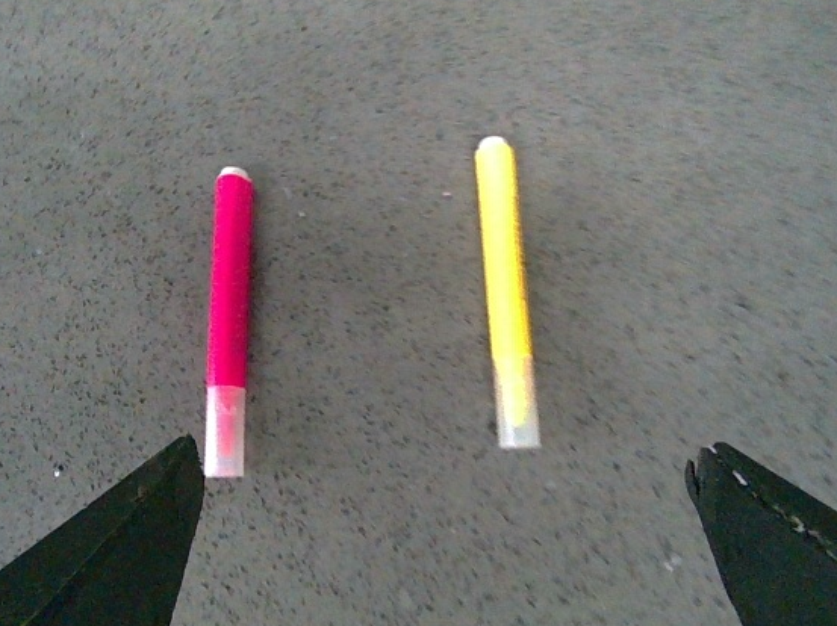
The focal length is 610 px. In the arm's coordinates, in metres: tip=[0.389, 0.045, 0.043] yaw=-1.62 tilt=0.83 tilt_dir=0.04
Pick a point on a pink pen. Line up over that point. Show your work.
Pink pen: at (233, 188)
Going straight down, the gripper lands at: (436, 488)
Gap right in the image ≈ -0.086 m
Gap up in the image ≈ 0.122 m
Image right, in the arm's axes = (cos(yaw), sin(yaw)) = (cos(-1.62), sin(-1.62)) = (-0.049, -0.999)
Image up, in the arm's axes = (-sin(yaw), cos(yaw)) = (0.999, -0.049)
Move = gap right × image right + gap up × image up = -0.086 × (-0.049, -0.999) + 0.122 × (0.999, -0.049) = (0.126, 0.080) m
New position = tip + move = (0.389, 0.045) + (0.126, 0.080) = (0.515, 0.125) m
Length of the move = √(0.126² + 0.080²) = 0.149 m
Lined up before the move (within 0.02 m)? 0.149 ≥ 0.02, so no
